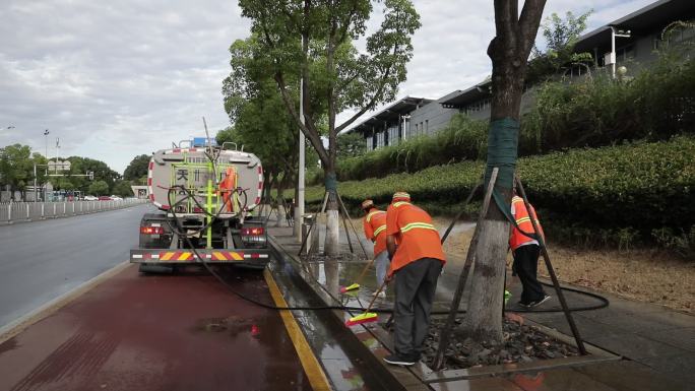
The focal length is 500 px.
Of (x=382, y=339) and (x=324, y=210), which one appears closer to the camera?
(x=382, y=339)

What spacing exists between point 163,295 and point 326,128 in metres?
18.1

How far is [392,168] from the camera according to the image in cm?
2270

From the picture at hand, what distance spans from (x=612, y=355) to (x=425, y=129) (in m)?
41.3

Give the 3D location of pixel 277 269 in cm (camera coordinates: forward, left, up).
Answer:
(1135, 157, -167)

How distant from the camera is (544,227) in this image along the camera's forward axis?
917 centimetres

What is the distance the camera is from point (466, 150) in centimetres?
1605

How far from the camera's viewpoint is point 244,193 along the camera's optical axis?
403 inches

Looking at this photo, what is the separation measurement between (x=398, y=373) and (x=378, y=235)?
280cm

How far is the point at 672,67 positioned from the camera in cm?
847

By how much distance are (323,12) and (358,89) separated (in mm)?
2347

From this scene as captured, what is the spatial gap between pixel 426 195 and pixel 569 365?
36.6ft

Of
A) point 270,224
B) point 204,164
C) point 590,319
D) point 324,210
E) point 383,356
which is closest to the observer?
point 383,356

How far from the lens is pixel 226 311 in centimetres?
696

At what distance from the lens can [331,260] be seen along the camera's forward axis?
1172 centimetres

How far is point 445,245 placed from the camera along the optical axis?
12383 millimetres

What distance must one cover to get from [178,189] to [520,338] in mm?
7476

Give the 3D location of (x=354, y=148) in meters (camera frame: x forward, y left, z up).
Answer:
(51.16, -0.67, 4.74)

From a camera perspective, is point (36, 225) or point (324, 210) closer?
point (324, 210)

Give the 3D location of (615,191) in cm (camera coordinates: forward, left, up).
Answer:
(723, -384, 6)

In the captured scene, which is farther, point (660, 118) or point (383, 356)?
point (660, 118)

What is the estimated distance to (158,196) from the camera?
10.3 metres

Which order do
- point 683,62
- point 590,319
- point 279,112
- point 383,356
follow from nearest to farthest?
point 383,356 < point 590,319 < point 683,62 < point 279,112
